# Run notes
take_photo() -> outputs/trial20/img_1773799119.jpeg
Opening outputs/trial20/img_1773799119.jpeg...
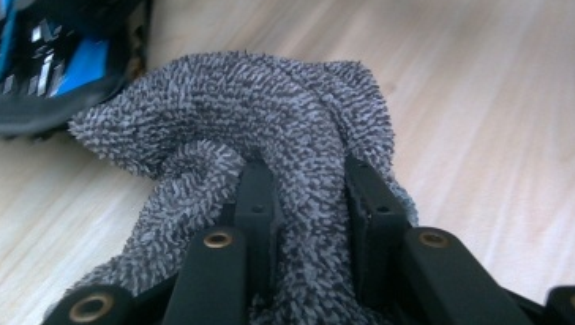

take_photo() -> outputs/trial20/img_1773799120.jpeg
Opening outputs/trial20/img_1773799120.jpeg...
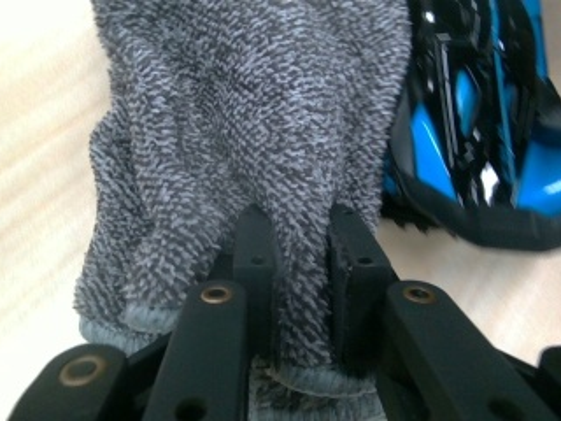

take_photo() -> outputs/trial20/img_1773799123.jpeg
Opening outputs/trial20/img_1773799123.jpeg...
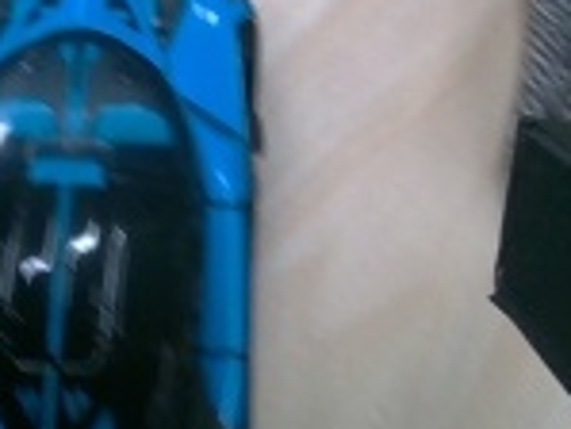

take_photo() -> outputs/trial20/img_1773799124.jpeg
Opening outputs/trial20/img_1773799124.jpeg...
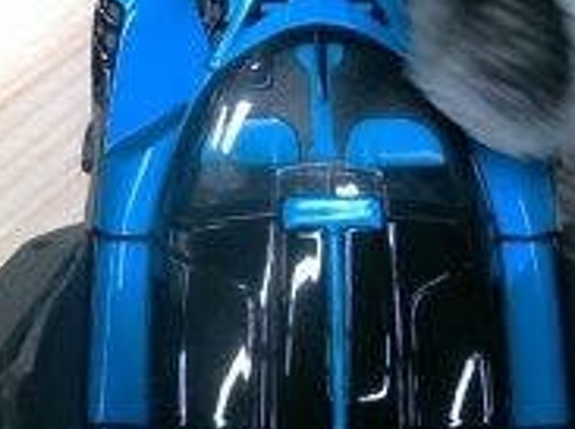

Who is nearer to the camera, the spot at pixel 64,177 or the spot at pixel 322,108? spot at pixel 322,108
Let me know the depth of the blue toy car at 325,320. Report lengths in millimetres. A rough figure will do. 79
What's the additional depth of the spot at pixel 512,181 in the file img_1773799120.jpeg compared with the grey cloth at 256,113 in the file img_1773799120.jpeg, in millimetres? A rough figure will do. 29
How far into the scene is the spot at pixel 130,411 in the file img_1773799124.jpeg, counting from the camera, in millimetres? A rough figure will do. 79
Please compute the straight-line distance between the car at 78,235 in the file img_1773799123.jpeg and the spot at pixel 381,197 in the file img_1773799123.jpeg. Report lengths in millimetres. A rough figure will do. 70
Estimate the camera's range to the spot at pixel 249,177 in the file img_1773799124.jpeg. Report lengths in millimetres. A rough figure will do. 84
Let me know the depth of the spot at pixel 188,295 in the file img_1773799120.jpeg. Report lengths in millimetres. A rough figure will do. 66
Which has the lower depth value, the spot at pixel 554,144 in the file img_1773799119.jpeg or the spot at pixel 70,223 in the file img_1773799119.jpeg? spot at pixel 70,223 in the file img_1773799119.jpeg
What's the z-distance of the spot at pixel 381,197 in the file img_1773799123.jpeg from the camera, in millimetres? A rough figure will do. 176
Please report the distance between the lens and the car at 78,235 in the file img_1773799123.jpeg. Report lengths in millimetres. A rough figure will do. 129
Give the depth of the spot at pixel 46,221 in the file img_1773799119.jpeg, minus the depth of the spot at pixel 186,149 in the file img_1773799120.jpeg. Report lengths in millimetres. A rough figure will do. 23
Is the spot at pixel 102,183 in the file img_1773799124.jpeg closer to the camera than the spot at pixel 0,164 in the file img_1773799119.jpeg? yep
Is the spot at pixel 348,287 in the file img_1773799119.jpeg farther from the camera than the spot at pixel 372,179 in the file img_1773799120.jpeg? nope
